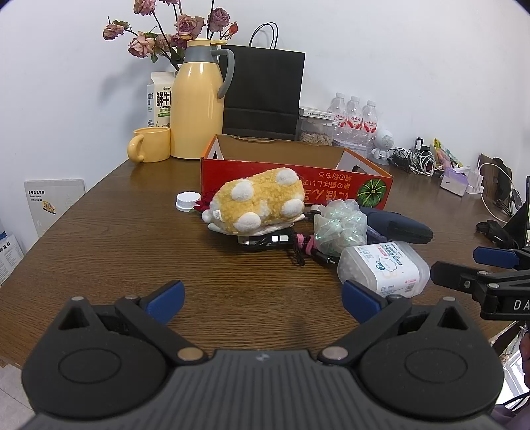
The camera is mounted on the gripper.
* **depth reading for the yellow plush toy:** 0.240 m
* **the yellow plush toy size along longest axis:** 0.112 m
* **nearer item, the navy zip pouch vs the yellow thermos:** the navy zip pouch
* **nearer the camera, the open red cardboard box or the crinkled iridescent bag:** the crinkled iridescent bag
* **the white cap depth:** 0.348 m
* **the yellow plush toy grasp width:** 0.062 m
